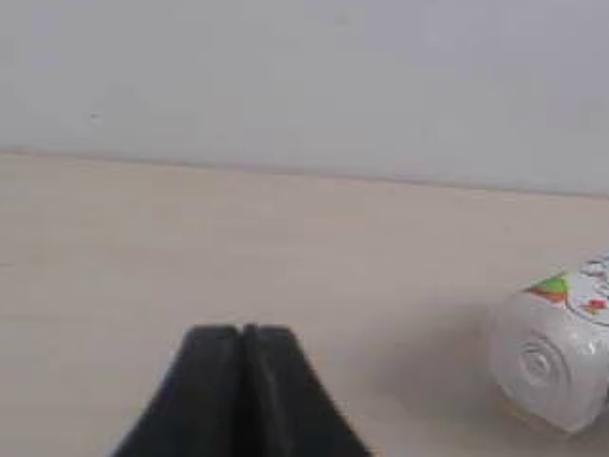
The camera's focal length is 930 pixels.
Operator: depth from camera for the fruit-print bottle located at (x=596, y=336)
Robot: About 47.0 centimetres.
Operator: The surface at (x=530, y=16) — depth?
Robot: About 68.8 centimetres.
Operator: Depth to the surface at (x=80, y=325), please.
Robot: About 50.7 centimetres.
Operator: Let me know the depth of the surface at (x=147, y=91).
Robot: About 67.7 centimetres.
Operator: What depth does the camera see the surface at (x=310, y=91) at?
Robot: About 69.3 centimetres.
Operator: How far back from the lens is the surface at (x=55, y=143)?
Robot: About 68.9 centimetres.
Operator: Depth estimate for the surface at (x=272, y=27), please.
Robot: About 66.4 centimetres.
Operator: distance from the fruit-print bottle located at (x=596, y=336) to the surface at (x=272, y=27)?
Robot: About 32.1 centimetres.
